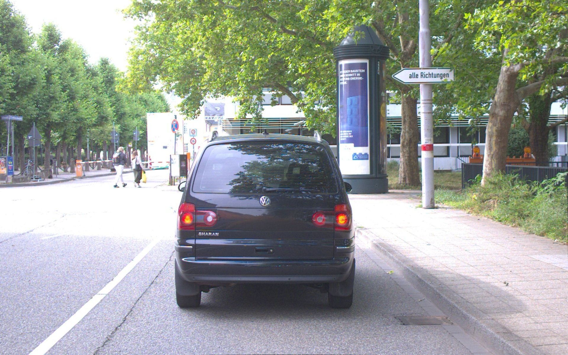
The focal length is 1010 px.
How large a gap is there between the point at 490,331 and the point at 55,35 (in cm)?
6413

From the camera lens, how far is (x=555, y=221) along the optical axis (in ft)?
51.5

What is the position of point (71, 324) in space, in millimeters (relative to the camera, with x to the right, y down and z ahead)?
(-1892, 1344, 9108)

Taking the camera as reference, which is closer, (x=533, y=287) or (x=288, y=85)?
(x=533, y=287)

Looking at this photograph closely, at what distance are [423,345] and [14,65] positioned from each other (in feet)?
147

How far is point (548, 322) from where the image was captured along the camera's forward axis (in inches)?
335

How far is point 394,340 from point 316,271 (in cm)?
92

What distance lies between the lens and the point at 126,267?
13550 mm

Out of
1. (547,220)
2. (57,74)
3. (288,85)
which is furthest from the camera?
(57,74)

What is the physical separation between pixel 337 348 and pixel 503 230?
948 centimetres

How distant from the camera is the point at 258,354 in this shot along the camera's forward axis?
7.94m

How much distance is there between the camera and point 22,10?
56.1 meters

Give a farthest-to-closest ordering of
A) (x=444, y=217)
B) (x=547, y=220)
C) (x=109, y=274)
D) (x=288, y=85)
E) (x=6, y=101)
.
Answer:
(x=288, y=85) > (x=6, y=101) > (x=444, y=217) > (x=547, y=220) > (x=109, y=274)

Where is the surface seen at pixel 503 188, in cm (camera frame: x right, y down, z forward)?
(475, 30, 2167)

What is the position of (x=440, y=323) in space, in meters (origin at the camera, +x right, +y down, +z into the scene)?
(1.49, 1.40, 9.57)

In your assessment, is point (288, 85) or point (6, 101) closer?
point (6, 101)

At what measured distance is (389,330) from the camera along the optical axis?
8.99 m

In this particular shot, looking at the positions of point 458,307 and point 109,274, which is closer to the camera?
point 458,307

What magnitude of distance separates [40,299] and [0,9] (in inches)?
1638

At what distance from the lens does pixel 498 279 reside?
11134 millimetres

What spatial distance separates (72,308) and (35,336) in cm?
159

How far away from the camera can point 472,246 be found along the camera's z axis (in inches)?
582

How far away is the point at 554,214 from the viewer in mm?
15845
